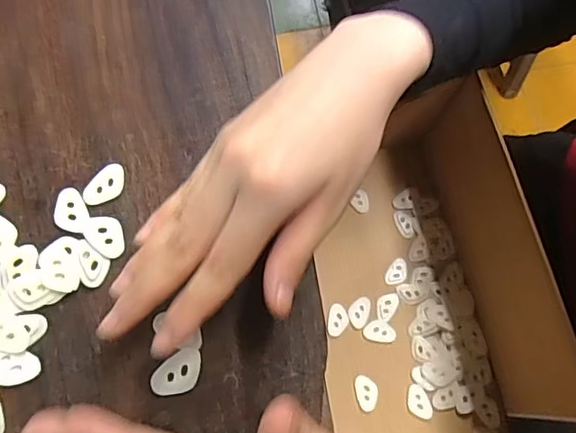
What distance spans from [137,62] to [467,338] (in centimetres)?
33.3

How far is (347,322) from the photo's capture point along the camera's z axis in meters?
0.449

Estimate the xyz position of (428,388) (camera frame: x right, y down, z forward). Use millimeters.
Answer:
(111, 135, 433)

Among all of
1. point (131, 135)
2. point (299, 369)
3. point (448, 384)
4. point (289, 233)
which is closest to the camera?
point (289, 233)

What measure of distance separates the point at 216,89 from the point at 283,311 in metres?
0.140

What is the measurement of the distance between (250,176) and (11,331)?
0.479 ft

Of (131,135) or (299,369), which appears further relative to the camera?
(131,135)

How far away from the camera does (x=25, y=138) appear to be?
293 mm

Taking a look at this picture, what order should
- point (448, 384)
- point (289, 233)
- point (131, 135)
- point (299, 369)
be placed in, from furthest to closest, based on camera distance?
point (448, 384) > point (131, 135) > point (299, 369) > point (289, 233)

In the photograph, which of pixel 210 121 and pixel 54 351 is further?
pixel 210 121

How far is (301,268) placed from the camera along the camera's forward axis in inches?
9.24

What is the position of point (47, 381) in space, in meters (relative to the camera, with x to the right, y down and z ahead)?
(-0.117, 0.079, 0.256)

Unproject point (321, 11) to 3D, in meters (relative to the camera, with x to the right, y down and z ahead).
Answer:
(0.080, -0.492, 1.227)

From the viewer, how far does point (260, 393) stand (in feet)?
0.835

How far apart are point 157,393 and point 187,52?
190 millimetres

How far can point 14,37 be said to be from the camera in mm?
310

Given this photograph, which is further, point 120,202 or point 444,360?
point 444,360

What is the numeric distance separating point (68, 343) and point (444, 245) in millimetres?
324

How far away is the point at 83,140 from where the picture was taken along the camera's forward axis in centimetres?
29.2

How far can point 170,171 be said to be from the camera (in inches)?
11.29

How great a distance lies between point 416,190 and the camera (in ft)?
1.584

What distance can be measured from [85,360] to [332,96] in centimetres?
17.6

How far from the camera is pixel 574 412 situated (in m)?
0.405
